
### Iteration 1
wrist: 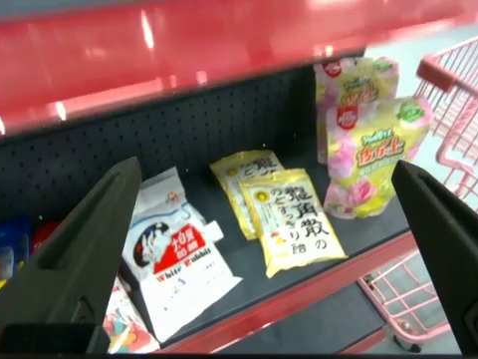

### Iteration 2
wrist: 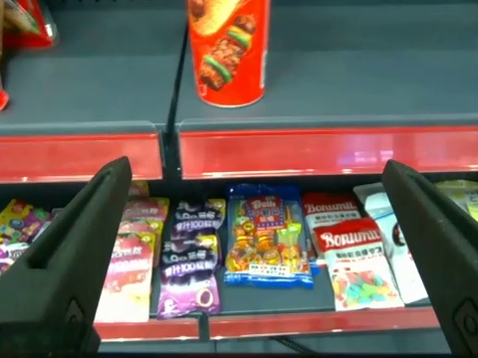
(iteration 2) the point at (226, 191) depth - 718 millimetres.
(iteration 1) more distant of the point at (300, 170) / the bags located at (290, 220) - The point at (300, 170).

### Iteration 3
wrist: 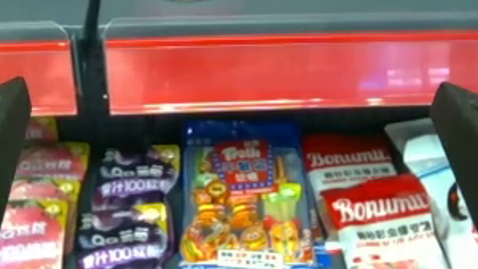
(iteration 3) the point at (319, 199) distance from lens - 666 millimetres.

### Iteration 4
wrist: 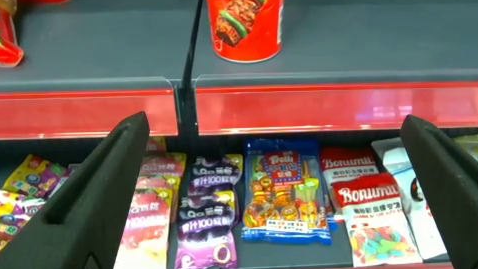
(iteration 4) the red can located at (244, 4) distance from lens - 258 millimetres.
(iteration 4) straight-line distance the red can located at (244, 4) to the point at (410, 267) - 545 millimetres.
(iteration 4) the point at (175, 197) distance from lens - 642 millimetres.
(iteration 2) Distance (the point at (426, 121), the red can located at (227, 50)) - 177 millimetres.
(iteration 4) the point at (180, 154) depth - 733 millimetres.
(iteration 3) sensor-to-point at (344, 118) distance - 771 millimetres.
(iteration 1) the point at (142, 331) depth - 430 millimetres.
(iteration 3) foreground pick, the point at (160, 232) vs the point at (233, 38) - The point at (233, 38).
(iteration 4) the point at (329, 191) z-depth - 642 millimetres.
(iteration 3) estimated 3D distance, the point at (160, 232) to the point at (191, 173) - 87 millimetres.
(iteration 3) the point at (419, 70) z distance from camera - 283 millimetres.
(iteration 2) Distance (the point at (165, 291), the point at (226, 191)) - 246 millimetres.
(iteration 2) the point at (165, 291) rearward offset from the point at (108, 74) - 235 millimetres.
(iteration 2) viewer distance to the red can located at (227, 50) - 260 millimetres.
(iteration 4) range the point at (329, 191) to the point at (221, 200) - 214 millimetres.
